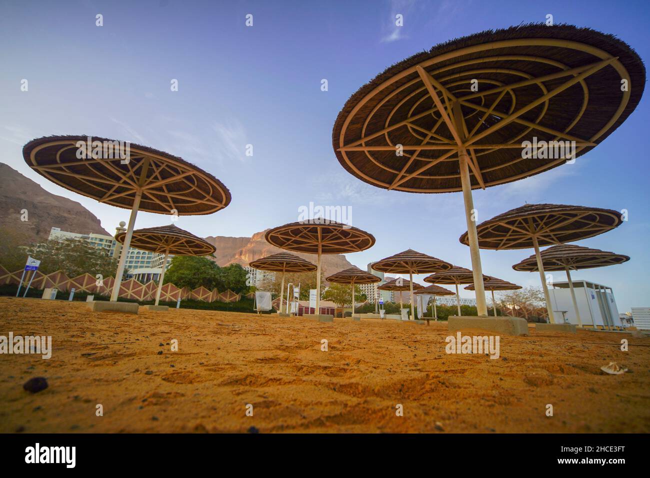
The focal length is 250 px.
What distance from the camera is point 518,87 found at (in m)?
6.07

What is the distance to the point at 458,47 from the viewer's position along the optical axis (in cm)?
466

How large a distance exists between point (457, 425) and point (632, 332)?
16000 millimetres

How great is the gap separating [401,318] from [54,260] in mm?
35670

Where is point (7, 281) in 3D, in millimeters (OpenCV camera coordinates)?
(-22546, 3003, 17547)

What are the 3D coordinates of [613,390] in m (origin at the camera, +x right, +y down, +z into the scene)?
(2.00, 1.05, 1.71)

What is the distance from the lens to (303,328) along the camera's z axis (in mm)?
7180

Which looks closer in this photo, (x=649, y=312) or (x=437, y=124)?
(x=437, y=124)

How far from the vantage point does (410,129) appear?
297 inches

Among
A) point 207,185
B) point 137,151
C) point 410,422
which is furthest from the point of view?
point 207,185

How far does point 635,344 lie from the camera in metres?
5.59

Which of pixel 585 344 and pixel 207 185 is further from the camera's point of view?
pixel 207 185

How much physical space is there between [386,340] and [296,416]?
12.0ft

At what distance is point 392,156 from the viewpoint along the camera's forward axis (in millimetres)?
8531

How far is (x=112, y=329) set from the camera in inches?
165

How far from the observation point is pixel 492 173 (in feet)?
29.1

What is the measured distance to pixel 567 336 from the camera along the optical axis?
7.00 m

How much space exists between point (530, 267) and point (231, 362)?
17301mm

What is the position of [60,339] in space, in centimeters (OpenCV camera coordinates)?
(-330, 125, 307)

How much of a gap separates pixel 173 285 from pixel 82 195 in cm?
1916

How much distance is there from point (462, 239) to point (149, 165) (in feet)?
42.8

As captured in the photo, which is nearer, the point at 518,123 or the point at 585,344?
the point at 585,344

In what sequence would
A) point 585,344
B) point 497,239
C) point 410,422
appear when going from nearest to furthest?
point 410,422 → point 585,344 → point 497,239
